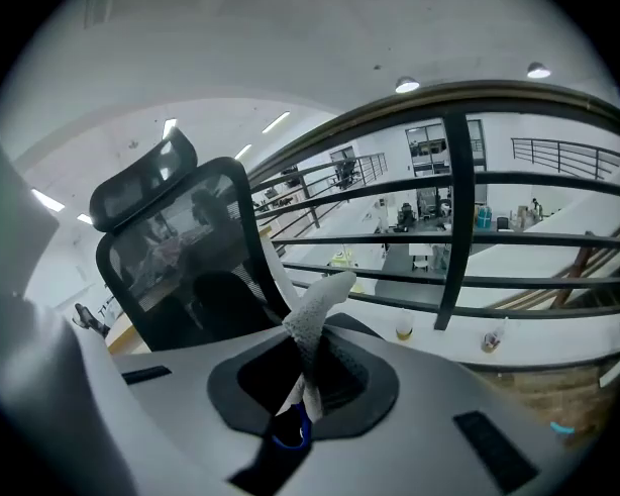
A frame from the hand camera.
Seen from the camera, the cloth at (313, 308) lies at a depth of 0.094 meters.
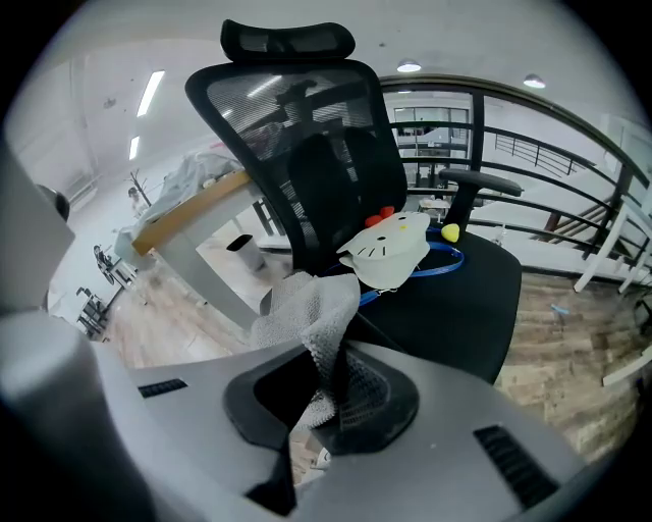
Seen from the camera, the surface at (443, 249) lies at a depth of 0.371 meters.
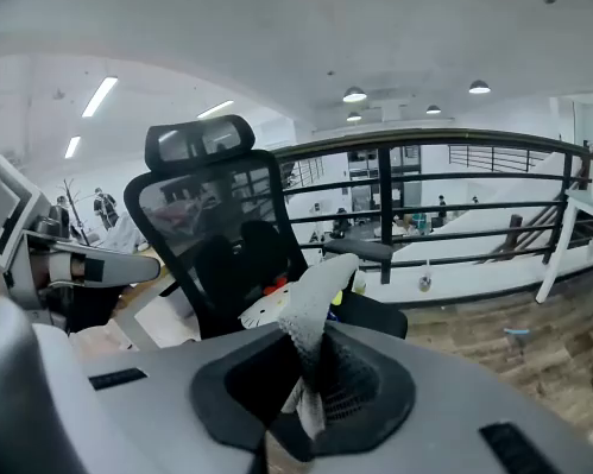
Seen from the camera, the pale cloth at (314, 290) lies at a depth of 0.102 meters.
